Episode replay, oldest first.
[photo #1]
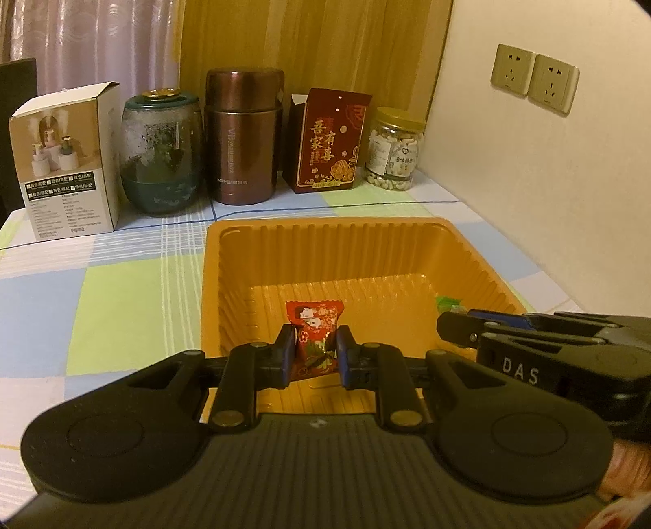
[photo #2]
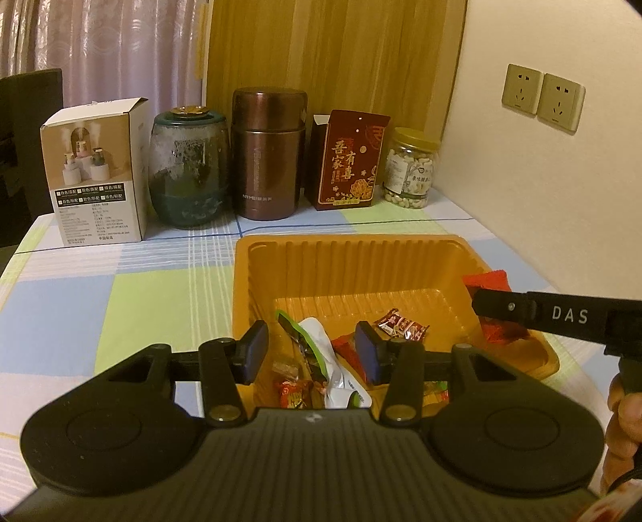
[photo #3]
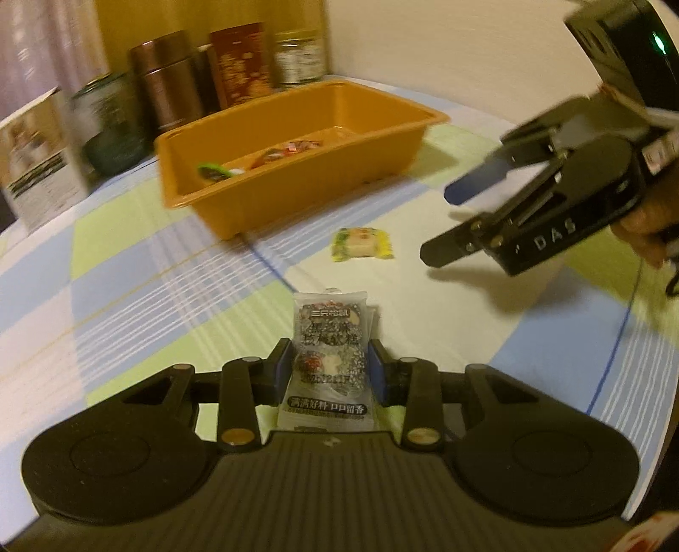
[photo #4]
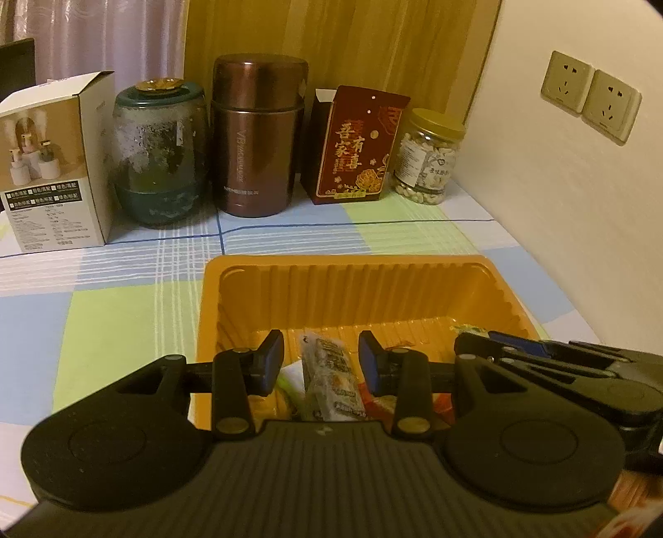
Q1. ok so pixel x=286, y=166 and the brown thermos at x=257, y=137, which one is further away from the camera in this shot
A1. pixel x=286, y=166

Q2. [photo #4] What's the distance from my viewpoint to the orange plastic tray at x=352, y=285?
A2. approx. 25.9 cm

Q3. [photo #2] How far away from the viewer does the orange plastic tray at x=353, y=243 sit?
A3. approx. 31.2 cm

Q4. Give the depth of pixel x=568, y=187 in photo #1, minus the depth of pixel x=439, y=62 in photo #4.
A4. -6.9 cm

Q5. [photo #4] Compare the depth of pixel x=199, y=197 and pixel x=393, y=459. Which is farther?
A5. pixel x=199, y=197

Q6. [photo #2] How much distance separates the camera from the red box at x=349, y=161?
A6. approx. 45.6 cm

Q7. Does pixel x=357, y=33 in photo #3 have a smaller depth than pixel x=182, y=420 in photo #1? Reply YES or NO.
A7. NO

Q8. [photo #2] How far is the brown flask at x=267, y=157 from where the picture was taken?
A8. approx. 40.2 cm

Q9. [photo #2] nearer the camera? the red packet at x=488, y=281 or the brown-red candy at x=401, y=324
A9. the red packet

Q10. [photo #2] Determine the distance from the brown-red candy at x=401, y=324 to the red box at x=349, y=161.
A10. approx. 27.8 cm

